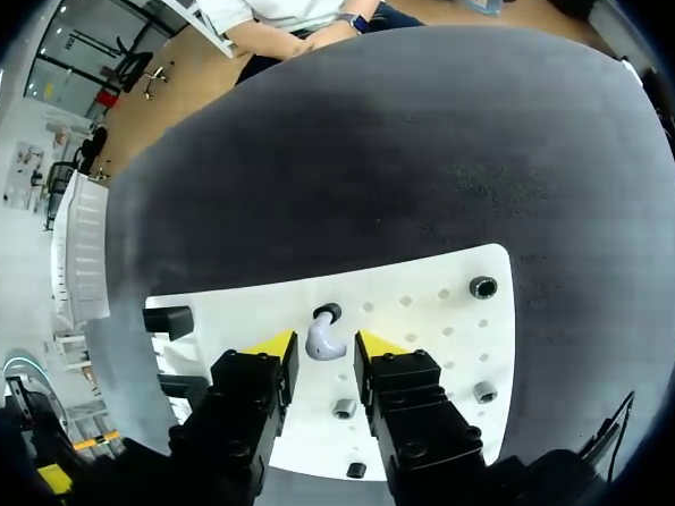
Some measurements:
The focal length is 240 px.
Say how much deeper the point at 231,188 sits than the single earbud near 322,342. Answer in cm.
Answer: 6.8 cm
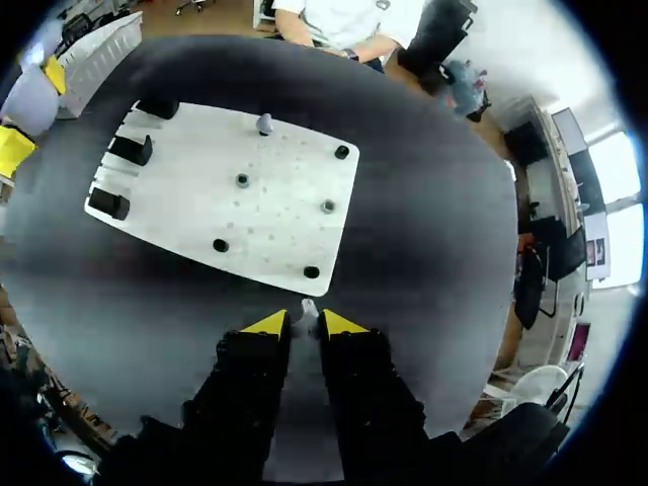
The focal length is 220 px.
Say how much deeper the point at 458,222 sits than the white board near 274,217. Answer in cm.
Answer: 5.5 cm
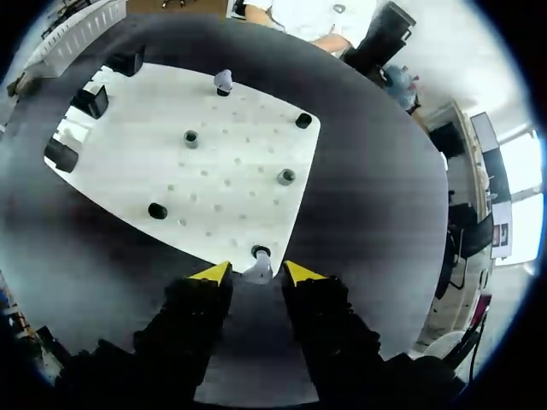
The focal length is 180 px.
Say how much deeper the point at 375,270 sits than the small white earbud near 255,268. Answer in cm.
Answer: 6.5 cm
